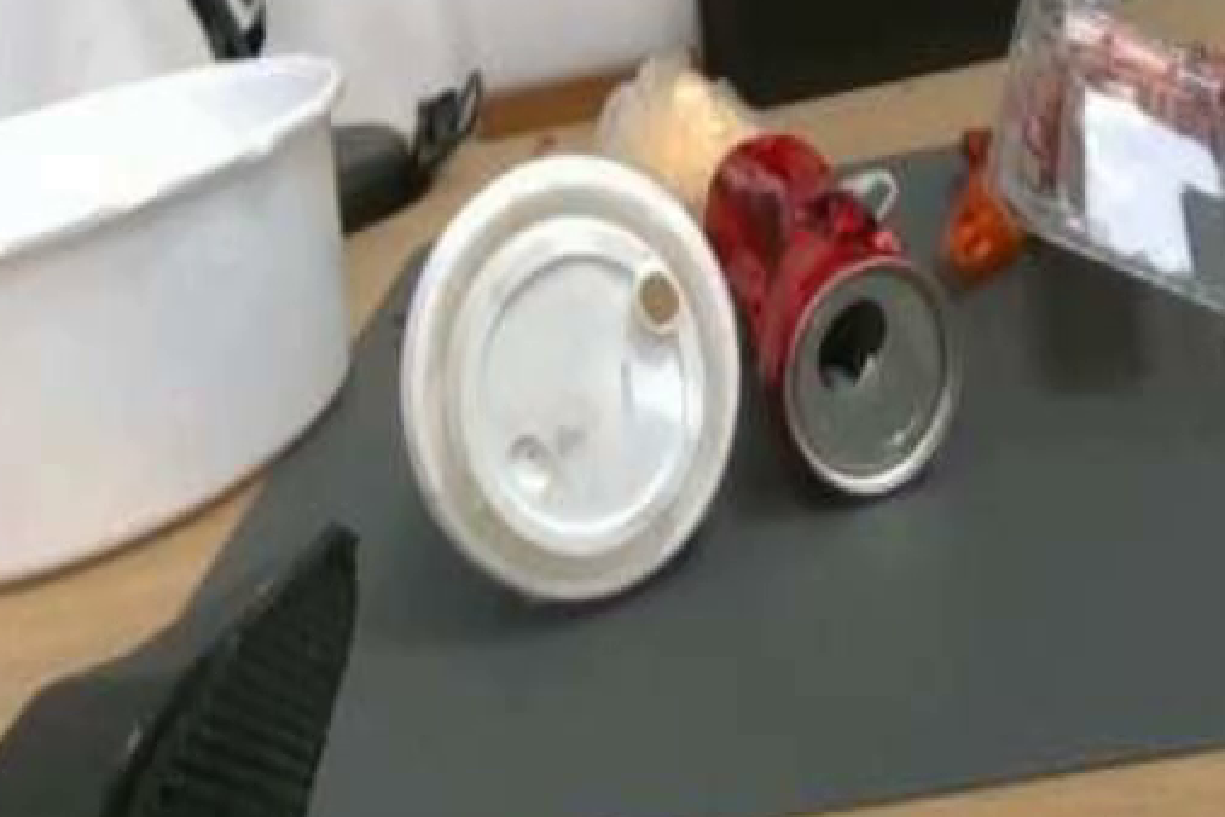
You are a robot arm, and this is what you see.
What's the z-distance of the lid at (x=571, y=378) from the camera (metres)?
Close to 0.302 metres.
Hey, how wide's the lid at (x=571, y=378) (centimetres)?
About 8.8 centimetres, judging by the image.
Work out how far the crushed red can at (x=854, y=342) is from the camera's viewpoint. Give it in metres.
Somewhere near 0.337 metres.
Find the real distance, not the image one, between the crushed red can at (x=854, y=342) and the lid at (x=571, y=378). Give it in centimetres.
~8.4 centimetres
